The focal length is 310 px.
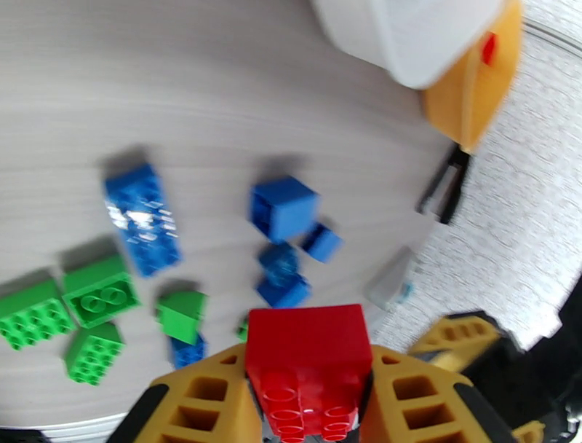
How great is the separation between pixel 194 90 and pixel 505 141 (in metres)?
0.657

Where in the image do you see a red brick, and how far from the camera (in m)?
[306, 342], 0.071 m

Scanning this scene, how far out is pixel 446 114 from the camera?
28.5 centimetres

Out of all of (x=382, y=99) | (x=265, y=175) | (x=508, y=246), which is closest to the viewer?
(x=265, y=175)

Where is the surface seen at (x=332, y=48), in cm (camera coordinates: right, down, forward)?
(2.3, -12.1, 19.8)

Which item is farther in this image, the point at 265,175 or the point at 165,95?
the point at 265,175

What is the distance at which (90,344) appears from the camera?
15.9 cm

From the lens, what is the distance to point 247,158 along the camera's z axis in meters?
0.205

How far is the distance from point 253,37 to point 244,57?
14 millimetres

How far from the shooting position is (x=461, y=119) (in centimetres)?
26.9

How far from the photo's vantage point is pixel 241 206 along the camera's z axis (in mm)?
224

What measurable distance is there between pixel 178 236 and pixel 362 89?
0.189 m

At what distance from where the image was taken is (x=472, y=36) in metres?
0.198

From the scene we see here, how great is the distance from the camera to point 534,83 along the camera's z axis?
18.49 inches

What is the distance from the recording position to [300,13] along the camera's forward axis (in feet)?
0.540

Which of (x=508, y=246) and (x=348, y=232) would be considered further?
(x=508, y=246)

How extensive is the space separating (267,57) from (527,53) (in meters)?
0.671

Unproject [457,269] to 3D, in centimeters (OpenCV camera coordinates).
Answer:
(38.1, 13.5, 66.8)
